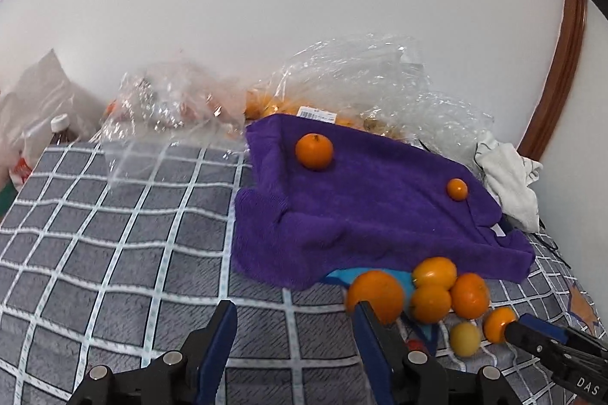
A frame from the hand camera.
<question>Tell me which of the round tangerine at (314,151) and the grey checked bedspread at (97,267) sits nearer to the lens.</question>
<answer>Of the grey checked bedspread at (97,267) and the round tangerine at (314,151), the one nearer the lens is the grey checked bedspread.</answer>
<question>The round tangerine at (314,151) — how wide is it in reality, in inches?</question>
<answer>The physical width of the round tangerine at (314,151) comes out to 1.7 inches.</answer>
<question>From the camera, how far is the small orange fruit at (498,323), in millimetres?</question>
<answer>The small orange fruit at (498,323) lies at roughly 170 millimetres from the camera.</answer>
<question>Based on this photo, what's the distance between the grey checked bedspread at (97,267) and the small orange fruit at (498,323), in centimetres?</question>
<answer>Going straight from the grey checked bedspread at (97,267) to the small orange fruit at (498,323) covers 31.9 centimetres.</answer>
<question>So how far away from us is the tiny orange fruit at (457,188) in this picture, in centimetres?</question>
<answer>In camera coordinates, the tiny orange fruit at (457,188) has a depth of 32.5 centimetres.</answer>
